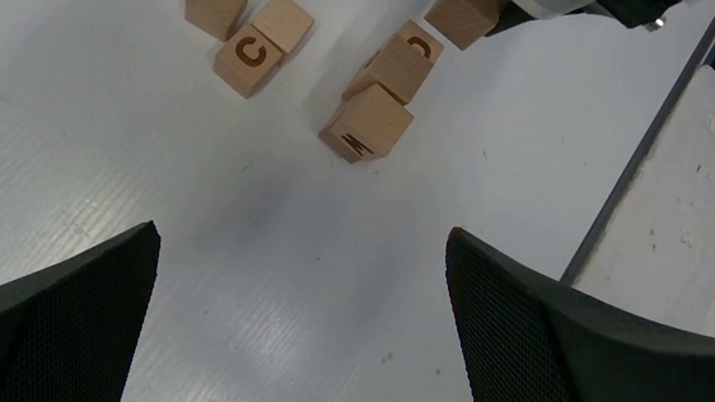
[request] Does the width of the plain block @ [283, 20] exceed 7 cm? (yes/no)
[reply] no
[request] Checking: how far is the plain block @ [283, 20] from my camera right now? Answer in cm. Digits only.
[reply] 31.0
